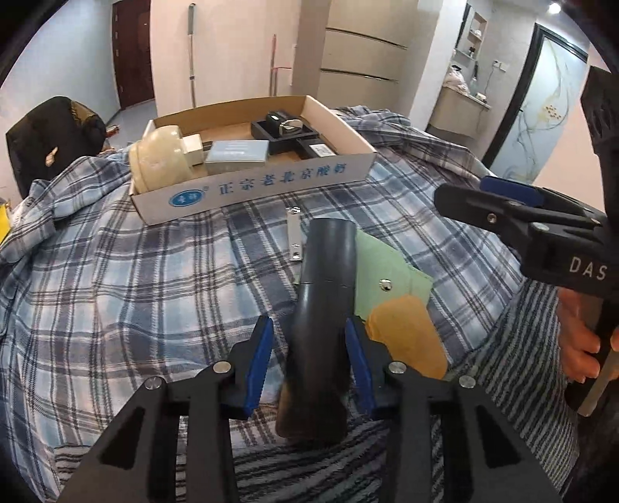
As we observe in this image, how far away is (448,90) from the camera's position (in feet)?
4.03

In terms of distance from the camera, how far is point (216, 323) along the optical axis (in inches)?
5.59

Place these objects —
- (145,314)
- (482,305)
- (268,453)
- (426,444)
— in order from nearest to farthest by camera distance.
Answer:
(426,444) < (268,453) < (145,314) < (482,305)

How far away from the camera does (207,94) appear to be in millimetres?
1169

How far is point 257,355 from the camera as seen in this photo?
0.282 ft

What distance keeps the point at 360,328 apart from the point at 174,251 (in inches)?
6.03

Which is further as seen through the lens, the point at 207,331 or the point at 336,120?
the point at 336,120

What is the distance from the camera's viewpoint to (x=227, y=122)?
11.47 inches

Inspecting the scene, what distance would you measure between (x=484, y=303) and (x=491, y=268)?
0.183 ft

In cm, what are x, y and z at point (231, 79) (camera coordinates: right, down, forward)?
(-50.5, -118.0, 114.4)

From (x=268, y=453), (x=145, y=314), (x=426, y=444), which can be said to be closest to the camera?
(x=426, y=444)

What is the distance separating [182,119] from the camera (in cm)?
25.4

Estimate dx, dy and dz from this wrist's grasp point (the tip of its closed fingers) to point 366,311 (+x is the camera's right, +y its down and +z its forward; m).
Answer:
(0.039, -0.001, 0.025)

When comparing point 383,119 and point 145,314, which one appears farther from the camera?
point 383,119

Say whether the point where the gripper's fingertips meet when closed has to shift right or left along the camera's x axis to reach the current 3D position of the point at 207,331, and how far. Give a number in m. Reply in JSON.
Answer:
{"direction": "left", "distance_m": 0.065}

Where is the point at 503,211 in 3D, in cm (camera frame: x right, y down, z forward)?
(8.7, -2.2, 7.8)

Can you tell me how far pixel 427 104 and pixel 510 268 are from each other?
1.75 meters

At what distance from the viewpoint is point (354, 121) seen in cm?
31.9

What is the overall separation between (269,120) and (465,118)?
2.17 m

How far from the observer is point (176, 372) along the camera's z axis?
108 millimetres

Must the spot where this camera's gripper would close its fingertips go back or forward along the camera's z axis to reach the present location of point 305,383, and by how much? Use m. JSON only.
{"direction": "back", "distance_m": 0.023}

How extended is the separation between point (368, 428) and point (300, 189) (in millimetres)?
210

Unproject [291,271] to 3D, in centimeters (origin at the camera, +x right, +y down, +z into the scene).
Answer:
(-1.3, 0.7, 17.4)

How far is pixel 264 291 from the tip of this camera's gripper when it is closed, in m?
0.05

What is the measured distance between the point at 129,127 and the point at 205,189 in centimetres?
318.2

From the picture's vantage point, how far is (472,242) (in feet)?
0.74

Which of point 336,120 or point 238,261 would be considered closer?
point 238,261
